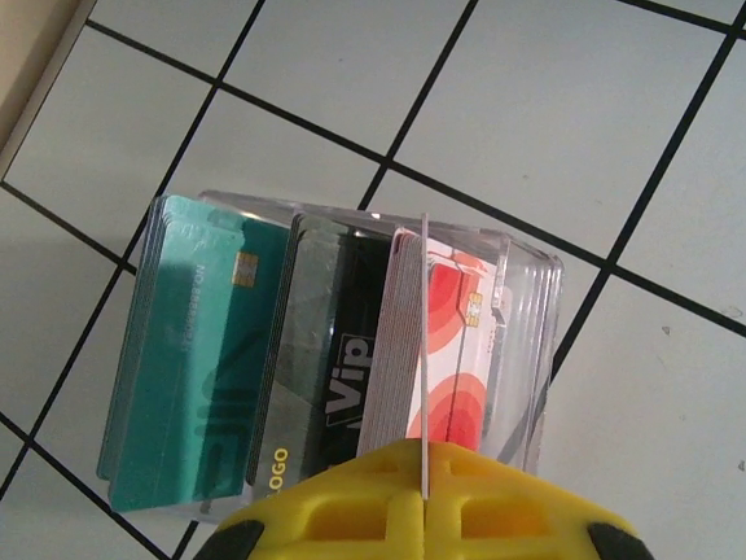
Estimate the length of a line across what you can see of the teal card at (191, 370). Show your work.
Real span ~ 9.2 cm
Edges: (164, 505), (224, 210)
Span in pixels = sqrt((224 - 164)**2 + (505 - 210)**2) = 301 px
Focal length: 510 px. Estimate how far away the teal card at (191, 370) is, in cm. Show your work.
Depth = focal length * real span / span in pixels = 510 * 9.2 / 301 = 15.6 cm
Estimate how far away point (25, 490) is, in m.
0.248
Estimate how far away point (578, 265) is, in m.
0.194
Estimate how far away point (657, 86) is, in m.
0.195
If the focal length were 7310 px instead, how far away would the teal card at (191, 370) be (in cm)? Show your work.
Depth = focal length * real span / span in pixels = 7310 * 9.2 / 301 = 223.4 cm
